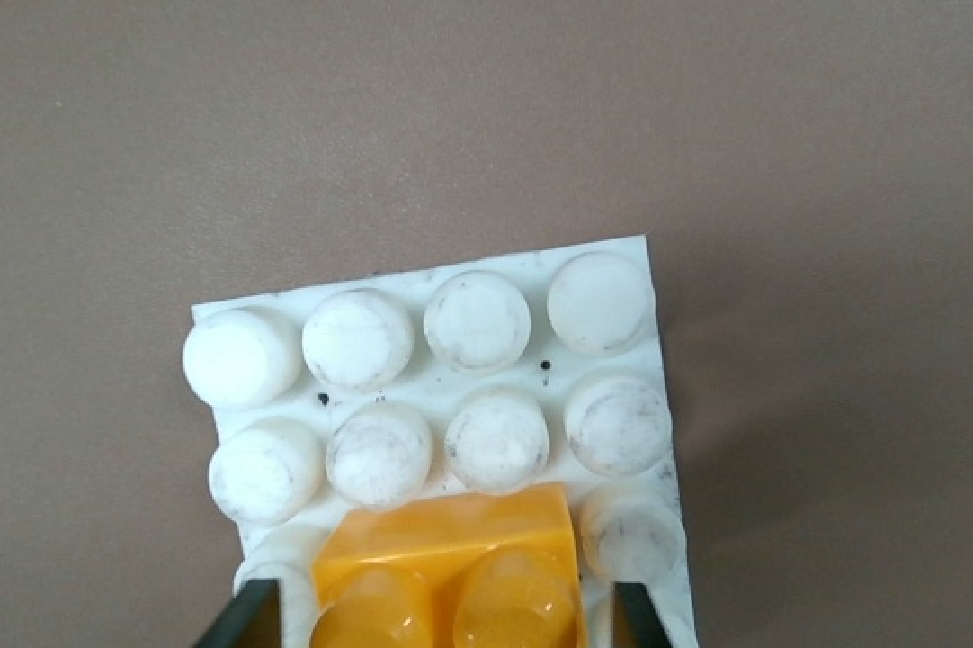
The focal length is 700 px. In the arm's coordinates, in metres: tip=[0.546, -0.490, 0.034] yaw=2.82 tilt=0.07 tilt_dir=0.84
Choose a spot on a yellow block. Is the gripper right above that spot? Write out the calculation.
Yellow block: pixel (452, 580)
Spot straight below the gripper: (447, 608)
Offset right in the image: about 0.002 m
Offset up in the image: about 0.009 m
Image right, in the arm's axes = (cos(yaw), sin(yaw)) = (cos(2.82), sin(2.82)) = (-0.949, 0.316)
Image up, in the arm's axes = (-sin(yaw), cos(yaw)) = (-0.316, -0.949)
Move = offset right * image right + offset up * image up = 0.002 * (-0.949, 0.316) + 0.009 * (-0.316, -0.949) = (-0.005, -0.008) m
New position = tip + move = (0.546, -0.490) + (-0.005, -0.008) = (0.541, -0.498) m
Distance to move = sqrt((-0.005)^2 + (-0.008)^2) = 0.009 m
Lined up (within 0.02 m)? 0.009 < 0.02, so yes
